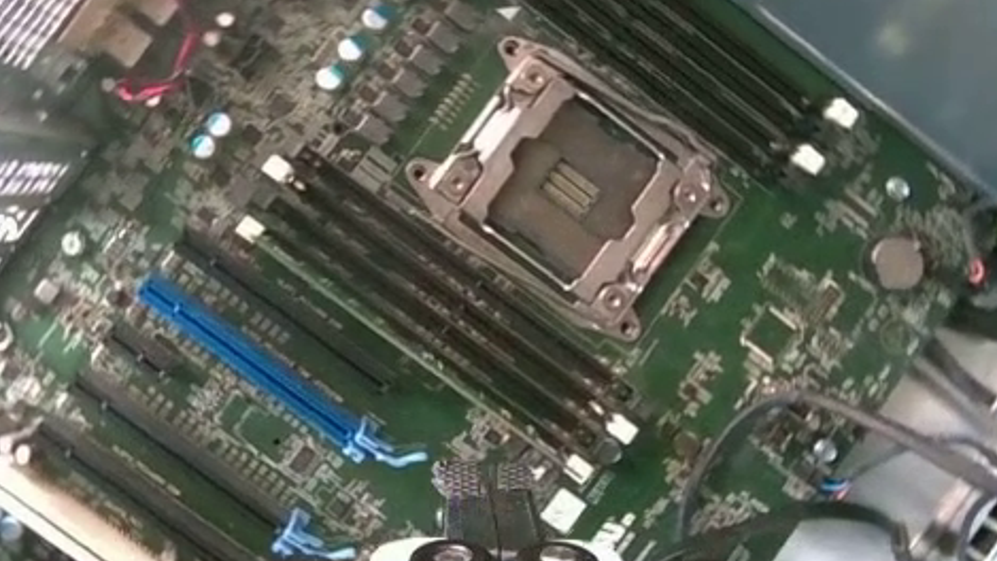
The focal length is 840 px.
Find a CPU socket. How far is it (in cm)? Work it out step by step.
Location: (570, 188)
Opposite edges: (478, 117), (668, 253)
Apparent size = sqrt((668 - 478)^2 + (253 - 117)^2) = 234 px
Physical size ≈ 8.5 cm
Distance from the camera = focal length * physical size / apparent size = 840 * 8.5 / 234 = 30.5 cm
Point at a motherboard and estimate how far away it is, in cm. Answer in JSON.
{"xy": [481, 192], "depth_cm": 29.8}
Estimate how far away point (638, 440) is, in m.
0.309
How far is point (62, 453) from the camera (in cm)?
28.8
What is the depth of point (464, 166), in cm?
30.3
